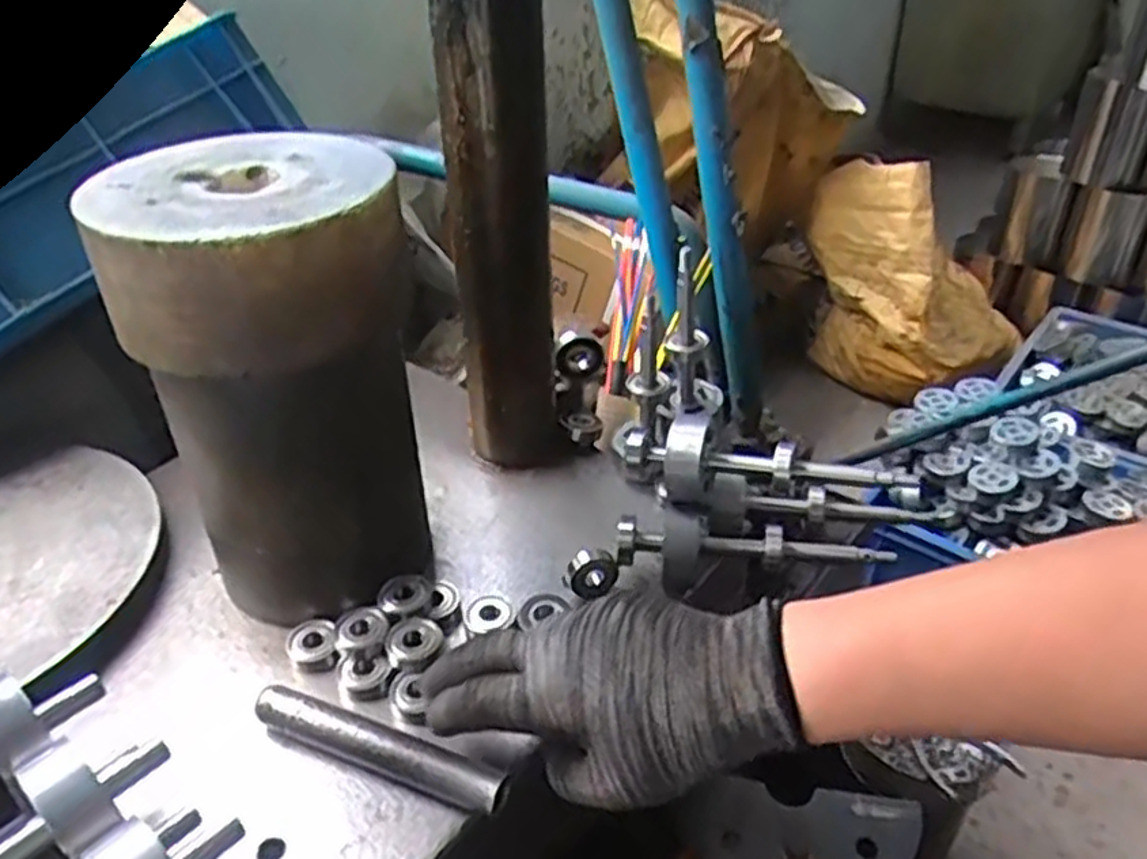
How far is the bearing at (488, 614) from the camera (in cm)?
52.2
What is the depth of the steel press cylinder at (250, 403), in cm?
48.4
